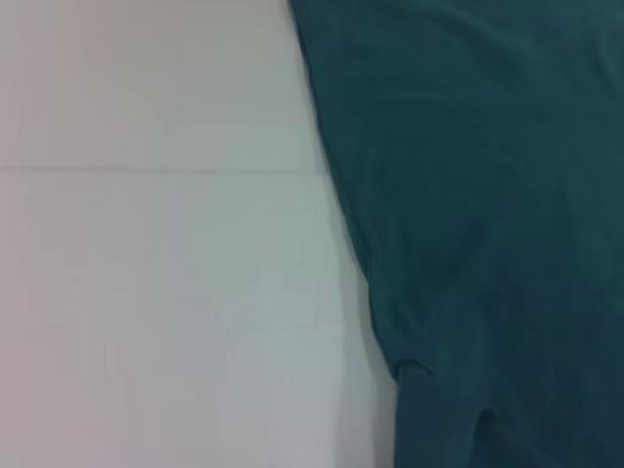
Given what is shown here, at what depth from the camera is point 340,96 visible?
34.4cm

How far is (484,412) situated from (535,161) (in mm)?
173

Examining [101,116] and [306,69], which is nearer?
[101,116]

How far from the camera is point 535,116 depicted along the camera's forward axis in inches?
14.36

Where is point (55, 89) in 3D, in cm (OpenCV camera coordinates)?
(-12.9, -7.6, 30.8)

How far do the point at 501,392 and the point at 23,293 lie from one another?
186mm

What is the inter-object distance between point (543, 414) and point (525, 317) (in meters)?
0.046

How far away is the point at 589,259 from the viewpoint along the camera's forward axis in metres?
0.291

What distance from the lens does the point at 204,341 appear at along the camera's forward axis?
0.228 metres

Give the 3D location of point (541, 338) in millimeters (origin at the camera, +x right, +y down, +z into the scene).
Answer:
(100, 43, 253)

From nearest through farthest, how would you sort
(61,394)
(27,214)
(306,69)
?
1. (61,394)
2. (27,214)
3. (306,69)

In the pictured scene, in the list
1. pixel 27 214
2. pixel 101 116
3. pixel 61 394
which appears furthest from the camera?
pixel 101 116

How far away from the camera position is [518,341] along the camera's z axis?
249mm

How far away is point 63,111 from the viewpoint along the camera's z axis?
29.8cm

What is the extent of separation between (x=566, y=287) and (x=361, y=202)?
0.336 feet

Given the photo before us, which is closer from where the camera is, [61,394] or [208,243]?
[61,394]

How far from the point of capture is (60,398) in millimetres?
205

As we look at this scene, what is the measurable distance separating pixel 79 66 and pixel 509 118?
247mm

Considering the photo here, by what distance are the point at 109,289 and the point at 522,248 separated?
0.189 meters

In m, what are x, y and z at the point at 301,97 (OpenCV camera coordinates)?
(-0.002, -0.080, 0.340)

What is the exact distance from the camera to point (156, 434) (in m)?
0.202

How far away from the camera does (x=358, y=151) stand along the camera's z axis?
0.314 m

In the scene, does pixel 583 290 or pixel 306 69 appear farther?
pixel 306 69
